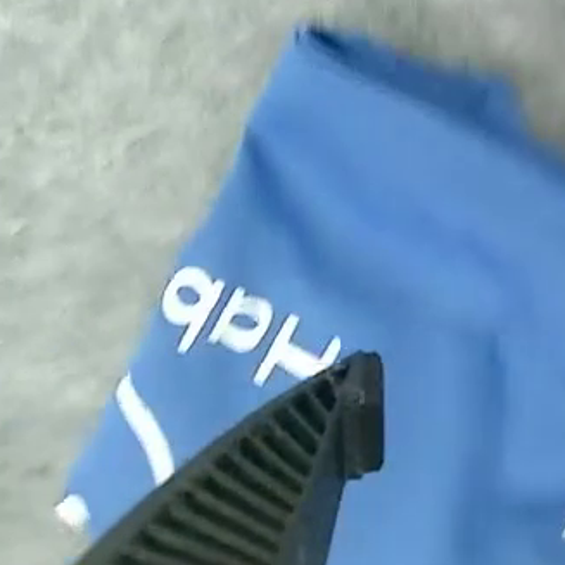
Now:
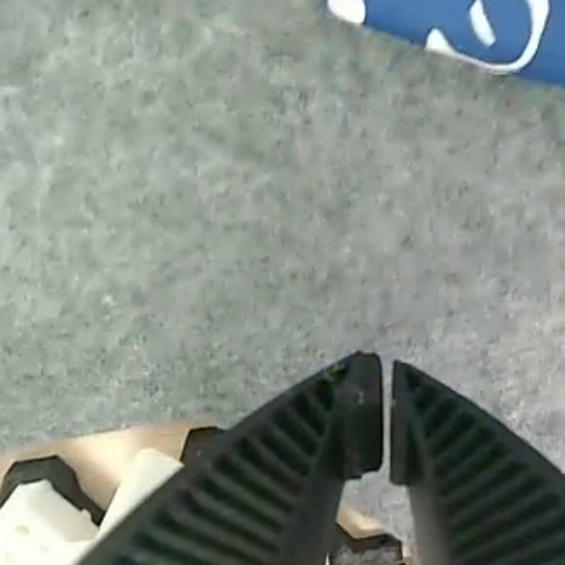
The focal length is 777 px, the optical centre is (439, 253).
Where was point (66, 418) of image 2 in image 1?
out of view
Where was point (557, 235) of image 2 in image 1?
out of view
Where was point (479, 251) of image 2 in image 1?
out of view
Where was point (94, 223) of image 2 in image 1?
out of view
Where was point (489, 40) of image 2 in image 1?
out of view
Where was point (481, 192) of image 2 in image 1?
out of view
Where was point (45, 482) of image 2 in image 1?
out of view
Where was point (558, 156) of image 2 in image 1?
out of view
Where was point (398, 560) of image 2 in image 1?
out of view
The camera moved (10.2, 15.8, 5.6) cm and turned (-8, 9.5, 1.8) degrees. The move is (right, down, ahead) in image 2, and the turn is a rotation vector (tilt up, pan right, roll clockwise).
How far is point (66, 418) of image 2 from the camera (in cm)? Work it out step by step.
Match in image 1: out of view, so can't triangulate
Depth by eye: about 23.6 cm
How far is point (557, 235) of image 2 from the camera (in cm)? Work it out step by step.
Match in image 1: out of view, so can't triangulate
Depth by eye: about 23.6 cm
